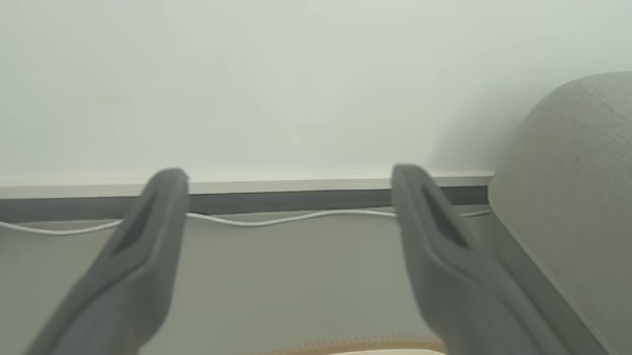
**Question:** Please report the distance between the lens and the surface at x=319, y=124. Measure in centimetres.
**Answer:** 80.8

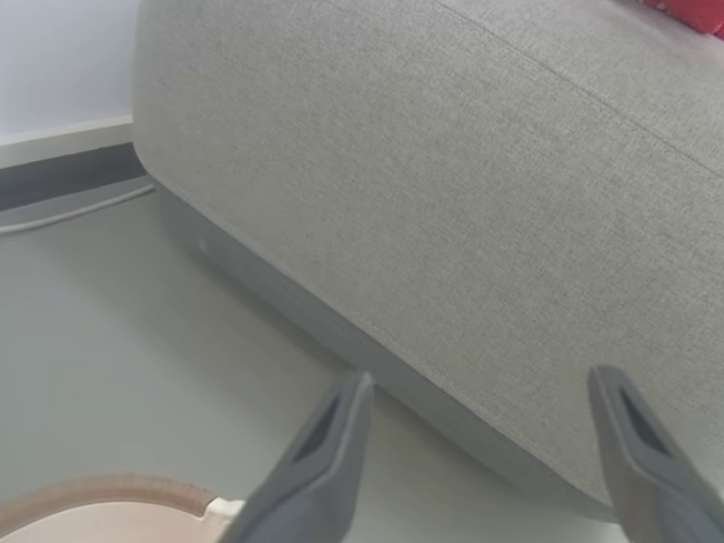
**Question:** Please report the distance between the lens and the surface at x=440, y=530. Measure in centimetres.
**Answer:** 42.7

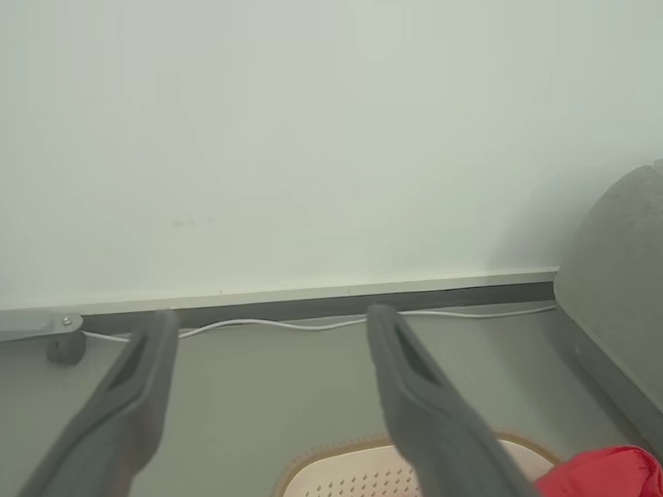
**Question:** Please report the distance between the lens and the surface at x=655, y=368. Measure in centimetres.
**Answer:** 58.6

